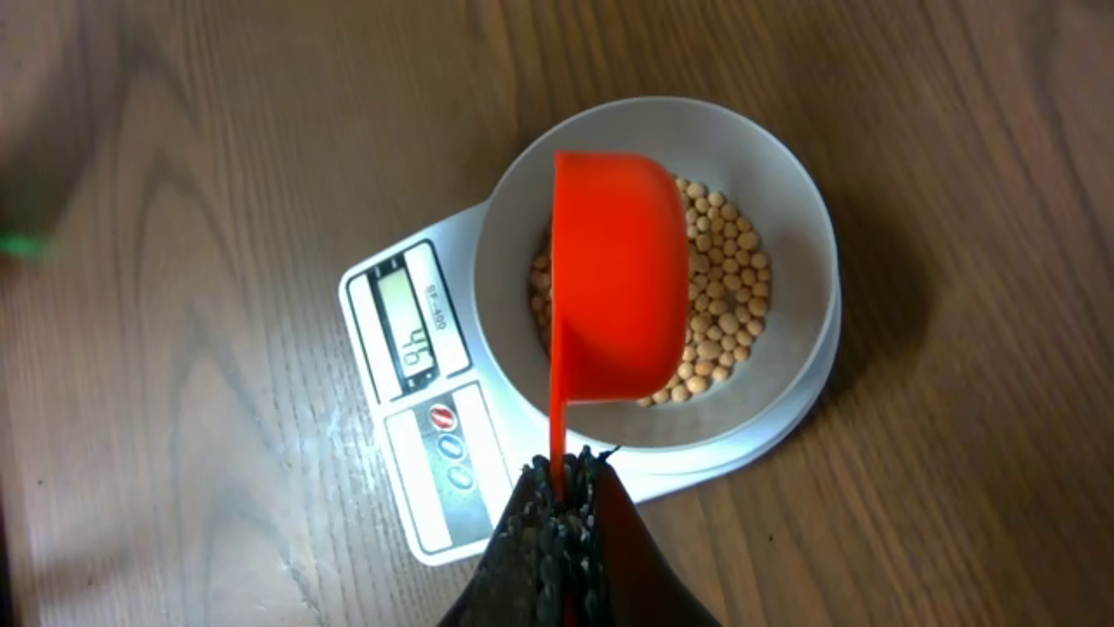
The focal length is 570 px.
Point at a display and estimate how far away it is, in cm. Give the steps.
Location: (404, 316)
Opposite edges: (390, 274), (419, 372)
Size in pixels = sqrt((419 - 390)^2 + (372 - 274)^2) = 102 px
Physical size ≈ 5.1 cm
Distance = focal length * physical size / size in pixels = 570 * 5.1 / 102 = 28.5 cm
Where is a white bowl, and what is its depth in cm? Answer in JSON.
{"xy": [693, 136], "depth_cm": 20.0}
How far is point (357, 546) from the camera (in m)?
0.29
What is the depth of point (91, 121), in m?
0.37
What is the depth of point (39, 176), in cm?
37.4
